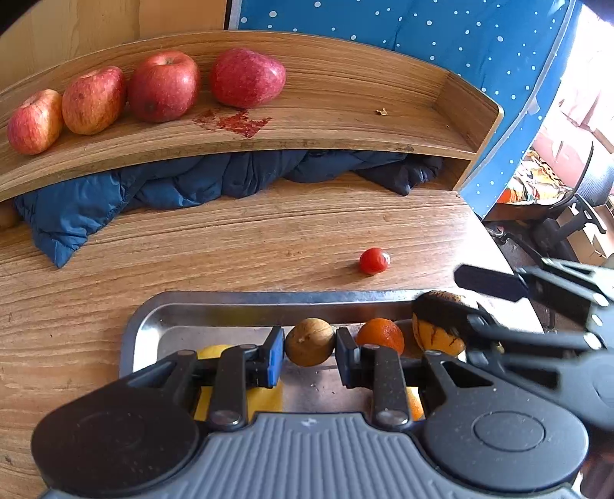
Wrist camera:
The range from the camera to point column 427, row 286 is 244 mm.
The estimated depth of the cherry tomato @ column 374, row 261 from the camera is 228 mm.
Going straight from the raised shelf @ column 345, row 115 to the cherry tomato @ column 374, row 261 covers 152 mm.
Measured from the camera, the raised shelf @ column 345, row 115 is 258 mm away.
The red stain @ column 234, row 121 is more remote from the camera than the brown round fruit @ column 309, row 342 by 82 mm.
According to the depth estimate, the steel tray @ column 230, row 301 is 185 mm from the camera.
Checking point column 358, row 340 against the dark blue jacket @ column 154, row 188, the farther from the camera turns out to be the dark blue jacket @ column 154, row 188.
